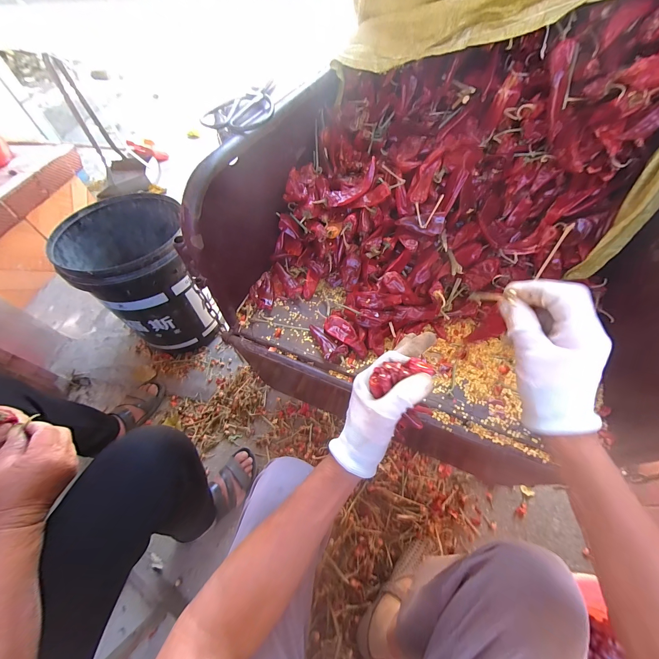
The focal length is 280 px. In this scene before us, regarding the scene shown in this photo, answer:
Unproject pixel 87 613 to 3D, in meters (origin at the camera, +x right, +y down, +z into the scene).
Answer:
(-0.282, 0.331, 0.326)

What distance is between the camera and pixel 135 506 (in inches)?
14.31

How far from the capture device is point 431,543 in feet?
2.030

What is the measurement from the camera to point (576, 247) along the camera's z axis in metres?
0.445

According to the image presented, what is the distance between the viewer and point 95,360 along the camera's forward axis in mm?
897

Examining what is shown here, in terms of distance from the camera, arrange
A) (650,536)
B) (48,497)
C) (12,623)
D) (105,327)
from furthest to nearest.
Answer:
(105,327)
(48,497)
(12,623)
(650,536)

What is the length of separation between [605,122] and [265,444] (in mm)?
901

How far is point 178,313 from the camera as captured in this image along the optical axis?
29.55 inches

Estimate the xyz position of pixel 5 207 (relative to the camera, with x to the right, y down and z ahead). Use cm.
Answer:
(-96.7, -36.3, 83.5)

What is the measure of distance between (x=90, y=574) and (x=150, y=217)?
805 mm

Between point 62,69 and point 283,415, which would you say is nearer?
point 283,415

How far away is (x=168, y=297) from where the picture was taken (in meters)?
0.692

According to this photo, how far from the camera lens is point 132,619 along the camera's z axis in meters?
0.599

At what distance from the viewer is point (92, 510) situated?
34.3 cm

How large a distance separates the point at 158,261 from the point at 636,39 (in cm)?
81.0

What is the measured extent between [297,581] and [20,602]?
0.274 meters

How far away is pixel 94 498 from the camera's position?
0.348m

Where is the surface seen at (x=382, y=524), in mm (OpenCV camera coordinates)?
(125, 459, 658)

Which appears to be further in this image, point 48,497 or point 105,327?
point 105,327

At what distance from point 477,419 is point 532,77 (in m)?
0.473

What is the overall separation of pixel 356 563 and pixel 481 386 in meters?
0.500

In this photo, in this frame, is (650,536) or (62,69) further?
(62,69)

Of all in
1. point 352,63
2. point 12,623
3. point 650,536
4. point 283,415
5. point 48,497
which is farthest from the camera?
point 283,415
